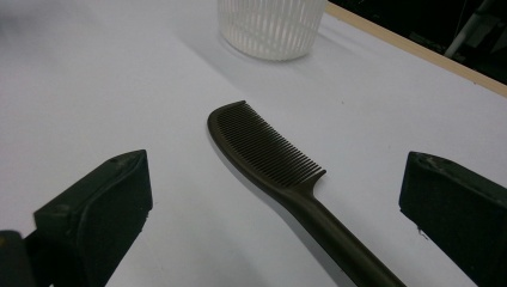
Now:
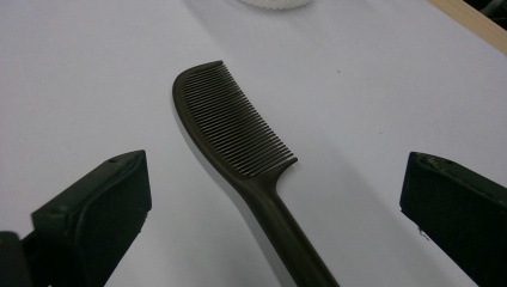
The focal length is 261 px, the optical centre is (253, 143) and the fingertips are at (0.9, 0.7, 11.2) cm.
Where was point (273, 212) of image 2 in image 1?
[315, 213]
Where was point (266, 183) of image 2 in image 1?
[304, 191]
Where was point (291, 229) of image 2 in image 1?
[335, 224]
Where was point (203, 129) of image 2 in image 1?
[241, 153]
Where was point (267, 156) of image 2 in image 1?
[300, 169]
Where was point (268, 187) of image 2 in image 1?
[307, 194]
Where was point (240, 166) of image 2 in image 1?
[279, 179]
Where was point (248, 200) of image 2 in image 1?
[290, 207]
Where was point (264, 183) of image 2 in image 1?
[303, 191]
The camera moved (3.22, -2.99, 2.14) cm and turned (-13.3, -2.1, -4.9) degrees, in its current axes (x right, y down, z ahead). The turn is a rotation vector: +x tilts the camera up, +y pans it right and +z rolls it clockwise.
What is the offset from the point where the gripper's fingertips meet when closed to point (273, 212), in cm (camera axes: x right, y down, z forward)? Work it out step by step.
Match in image 1: (315, 213)
Lens distortion: small
With the camera's turn undone = (315, 213) rotated by (13.3, 2.1, 4.9) degrees = (319, 156)
Parallax in y = 156 − 212 = -56 px
Pixels from centre = 156 − 143 = 13 px
Depth = (focal length × move down − pixels from centre × move ahead) ÷ parallax = (261 × (-2.99) − 13 × 2.14) ÷ (-56) = (-780.39 − 27.82) ÷ (-56) = -808.21 ÷ (-56) = 14.4 cm
Right of the camera = (x − centre x) × depth ÷ focal length = (273 − 253) × 14.4 ÷ 261 = 1.1 cm
Down from the camera = (y − centre y) × depth ÷ focal length = (212 − 143) × 14.4 ÷ 261 = 3.8 cm
From the fingertips = (right, down, depth) − fingertips = (1.1, 3.8, 14.4) − (0.9, 0.7, 11.2) = (0.2, 3.1, 3.2) cm
Between the fingers? no
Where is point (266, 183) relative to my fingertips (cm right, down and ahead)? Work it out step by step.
Match in image 1: (304, 191)
Lens distortion: small
With the camera's turn undone = (304, 191) rotated by (13.3, 2.1, 4.9) degrees = (311, 135)
Parallax in y = 135 − 183 = -48 px
Pixels from centre = 135 − 143 = -8 px
Depth = (focal length × move down − pixels from centre × move ahead) ÷ parallax = (261 × (-2.99) − (-8) × 2.14) ÷ (-48) = (-780.39 − (-17.12)) ÷ (-48) = -763.27 ÷ (-48) = 15.9 cm
Right of the camera = (x − centre x) × depth ÷ focal length = (266 − 253) × 15.9 ÷ 261 = 0.8 cm
Down from the camera = (y − centre y) × depth ÷ focal length = (183 − 143) × 15.9 ÷ 261 = 2.4 cm
From the fingertips = (right, down, depth) − fingertips = (0.8, 2.4, 15.9) − (0.9, 0.7, 11.2) = (-0.1, 1.7, 4.7) cm
Between the fingers? no
